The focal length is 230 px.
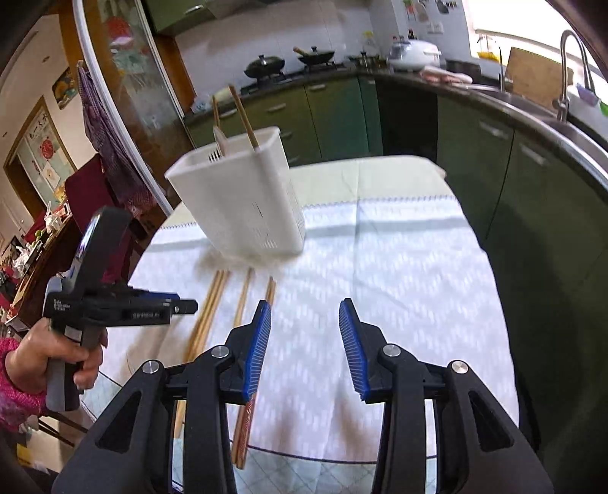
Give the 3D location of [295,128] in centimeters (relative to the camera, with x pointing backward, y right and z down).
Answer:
(-153.2, -4.6, -89.0)

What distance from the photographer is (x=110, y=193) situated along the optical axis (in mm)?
987

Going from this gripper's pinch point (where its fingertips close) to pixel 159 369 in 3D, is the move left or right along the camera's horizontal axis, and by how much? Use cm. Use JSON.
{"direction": "left", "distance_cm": 4.9}

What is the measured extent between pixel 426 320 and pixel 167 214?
118.3 cm

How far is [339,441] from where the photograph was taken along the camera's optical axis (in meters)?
0.153

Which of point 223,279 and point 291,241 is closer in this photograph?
point 291,241

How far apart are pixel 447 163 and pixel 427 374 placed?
1.033 meters

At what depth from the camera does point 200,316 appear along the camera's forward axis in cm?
28.2

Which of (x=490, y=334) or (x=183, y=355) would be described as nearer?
(x=490, y=334)

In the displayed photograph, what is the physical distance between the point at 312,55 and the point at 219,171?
1.716 metres

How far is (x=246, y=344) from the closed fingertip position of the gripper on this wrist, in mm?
53

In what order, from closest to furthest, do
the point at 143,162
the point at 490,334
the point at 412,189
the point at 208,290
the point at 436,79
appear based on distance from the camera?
the point at 490,334, the point at 208,290, the point at 412,189, the point at 436,79, the point at 143,162

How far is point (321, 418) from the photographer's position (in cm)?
17.2

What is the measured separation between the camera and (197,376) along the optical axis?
6.1 cm

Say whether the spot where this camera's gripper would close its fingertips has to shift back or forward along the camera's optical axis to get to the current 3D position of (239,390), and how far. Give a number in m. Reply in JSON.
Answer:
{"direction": "back", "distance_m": 0.070}

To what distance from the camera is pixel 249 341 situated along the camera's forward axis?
3.28 inches

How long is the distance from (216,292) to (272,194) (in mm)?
158

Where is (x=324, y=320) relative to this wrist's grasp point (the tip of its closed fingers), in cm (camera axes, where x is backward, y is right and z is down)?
(-11.1, 2.3, 3.8)

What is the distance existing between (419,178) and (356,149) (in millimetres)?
1545

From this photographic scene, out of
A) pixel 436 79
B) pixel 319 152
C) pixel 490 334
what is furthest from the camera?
pixel 319 152

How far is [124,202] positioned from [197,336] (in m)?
1.270

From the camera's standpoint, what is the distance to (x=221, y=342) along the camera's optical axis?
250mm

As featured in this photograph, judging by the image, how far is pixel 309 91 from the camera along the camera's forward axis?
4.398 feet

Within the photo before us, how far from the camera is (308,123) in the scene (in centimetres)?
151.6

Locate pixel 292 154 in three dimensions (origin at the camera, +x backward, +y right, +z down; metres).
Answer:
(-1.692, -0.075, -0.738)

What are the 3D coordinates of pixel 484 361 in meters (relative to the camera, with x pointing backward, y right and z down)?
(-0.157, 0.179, 0.109)
